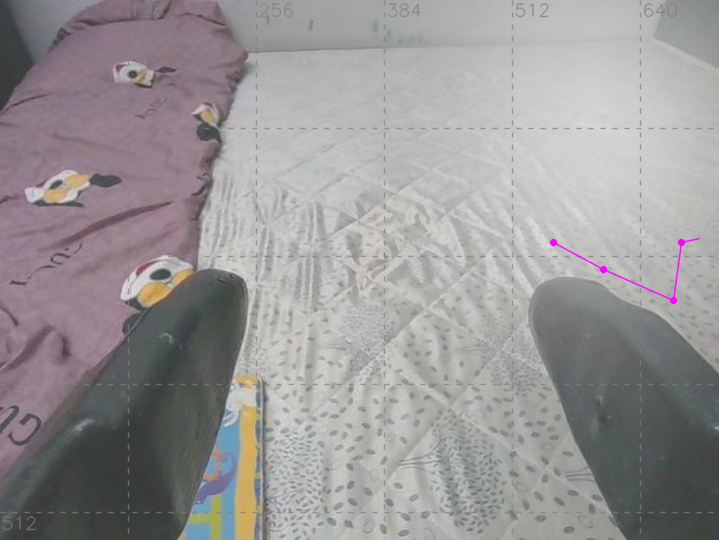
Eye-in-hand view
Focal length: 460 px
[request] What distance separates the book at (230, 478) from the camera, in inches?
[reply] 15.4
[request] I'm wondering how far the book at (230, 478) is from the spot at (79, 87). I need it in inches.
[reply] 38.3
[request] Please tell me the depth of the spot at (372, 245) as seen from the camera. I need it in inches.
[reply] 25.3
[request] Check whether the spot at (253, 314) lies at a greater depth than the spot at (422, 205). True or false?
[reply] False
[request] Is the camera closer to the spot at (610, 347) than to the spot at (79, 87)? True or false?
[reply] True
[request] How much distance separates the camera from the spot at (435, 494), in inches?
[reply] 15.3
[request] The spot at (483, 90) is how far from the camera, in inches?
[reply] 42.2
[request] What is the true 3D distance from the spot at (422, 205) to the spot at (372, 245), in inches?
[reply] 5.0
